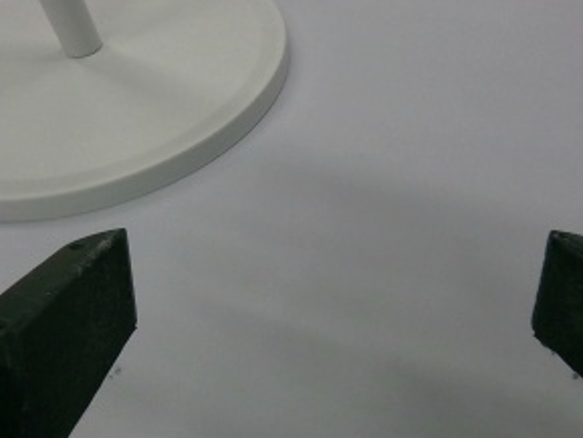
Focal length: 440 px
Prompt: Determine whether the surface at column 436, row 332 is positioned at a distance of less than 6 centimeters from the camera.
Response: no

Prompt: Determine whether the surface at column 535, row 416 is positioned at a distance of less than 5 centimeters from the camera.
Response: no

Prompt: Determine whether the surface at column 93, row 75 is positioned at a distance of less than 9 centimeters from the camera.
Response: no

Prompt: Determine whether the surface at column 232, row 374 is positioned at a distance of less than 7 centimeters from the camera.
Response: no

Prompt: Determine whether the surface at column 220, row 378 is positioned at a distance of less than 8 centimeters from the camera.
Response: no

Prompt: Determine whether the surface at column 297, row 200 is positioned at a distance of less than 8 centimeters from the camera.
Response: no

